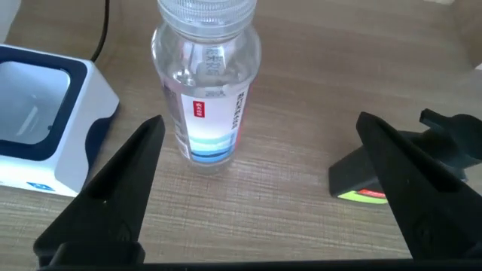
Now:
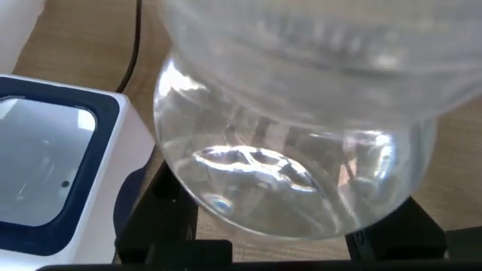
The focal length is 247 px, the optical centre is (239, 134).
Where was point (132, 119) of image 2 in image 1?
[98, 80]
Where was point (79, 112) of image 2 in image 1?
[58, 73]
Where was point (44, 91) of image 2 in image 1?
[31, 58]
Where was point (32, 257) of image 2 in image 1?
[26, 161]
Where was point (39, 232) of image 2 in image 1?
[32, 148]
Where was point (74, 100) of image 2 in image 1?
[54, 64]
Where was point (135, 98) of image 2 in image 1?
[105, 68]
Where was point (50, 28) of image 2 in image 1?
[33, 8]
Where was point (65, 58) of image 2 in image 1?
[48, 34]
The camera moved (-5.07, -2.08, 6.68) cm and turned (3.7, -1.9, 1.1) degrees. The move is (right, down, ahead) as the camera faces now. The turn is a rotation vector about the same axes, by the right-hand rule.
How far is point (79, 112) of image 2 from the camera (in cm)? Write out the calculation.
Match in image 1: (58, 73)
Lens distortion: small
With the camera's turn undone = (58, 73) rotated by (-3.7, 1.9, -1.1) degrees = (72, 94)
Disparity in y = 94 - 112 = -18 px
Pixels from centre = 94 - 134 = -40 px
Depth = (focal length × move down - pixels from centre × move ahead) / disparity = (247 × (-2.08) - (-40) × 6.68) / (-18) = (-513.76 - (-267.2)) / (-18) = -246.56 / (-18) = 13.7 cm
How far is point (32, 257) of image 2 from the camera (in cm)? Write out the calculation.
Match in image 1: (26, 161)
Lens distortion: small
With the camera's turn undone = (26, 161) rotated by (-3.7, 1.9, -1.1) degrees = (39, 180)
Disparity in y = 180 - 257 = -77 px
Pixels from centre = 180 - 134 = 46 px
Depth = (focal length × move down - pixels from centre × move ahead) / disparity = (247 × (-2.08) - 46 × 6.68) / (-77) = (-513.76 - 307.28) / (-77) = -821.04 / (-77) = 10.7 cm
